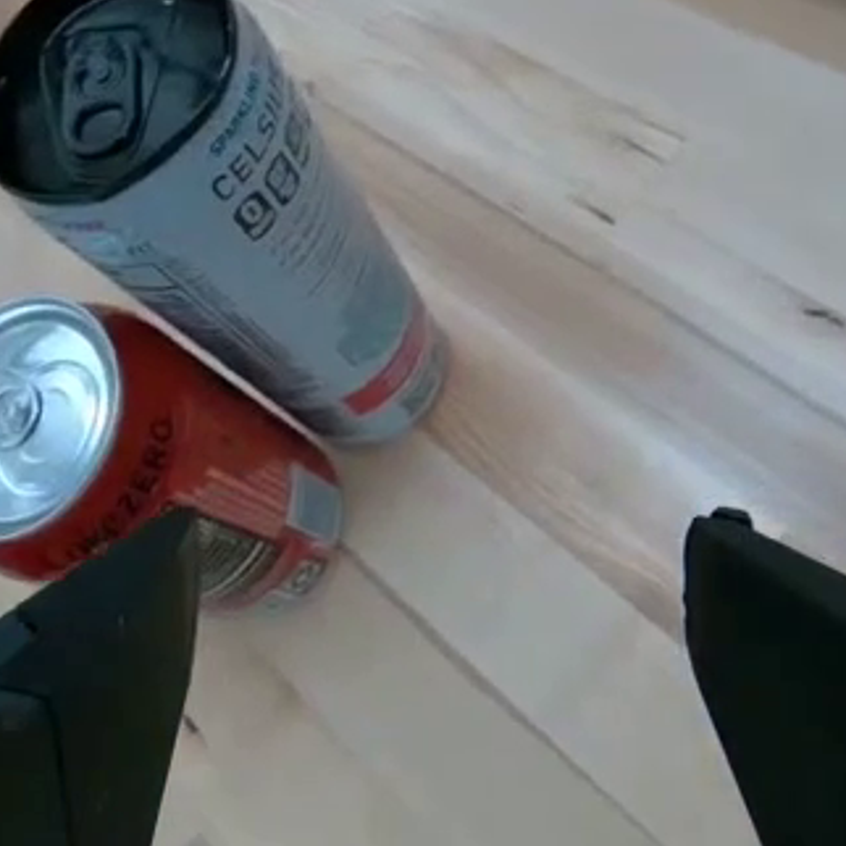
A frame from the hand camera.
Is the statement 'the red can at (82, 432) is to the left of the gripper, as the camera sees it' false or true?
true
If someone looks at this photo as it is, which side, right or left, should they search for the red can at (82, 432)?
left
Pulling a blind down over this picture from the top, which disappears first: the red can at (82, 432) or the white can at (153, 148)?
the white can
